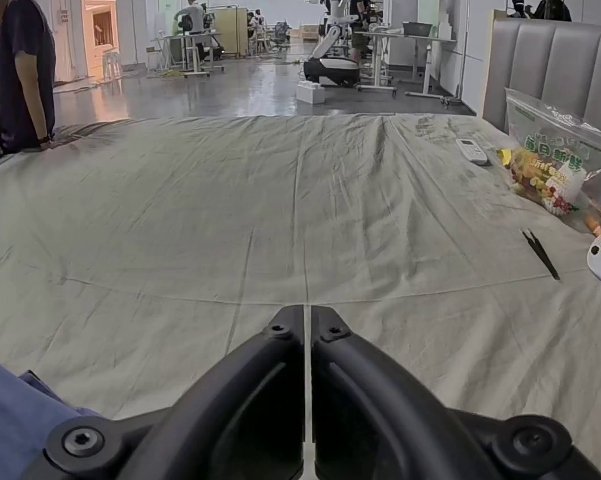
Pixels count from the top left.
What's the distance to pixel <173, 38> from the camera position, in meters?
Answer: 4.957 m
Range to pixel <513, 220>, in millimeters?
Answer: 456 mm
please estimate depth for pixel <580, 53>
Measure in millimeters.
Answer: 415 mm
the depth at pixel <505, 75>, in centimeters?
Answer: 72.3 cm
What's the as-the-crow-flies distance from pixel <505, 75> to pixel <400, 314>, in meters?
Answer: 0.828 m
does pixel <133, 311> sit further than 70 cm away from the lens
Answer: no
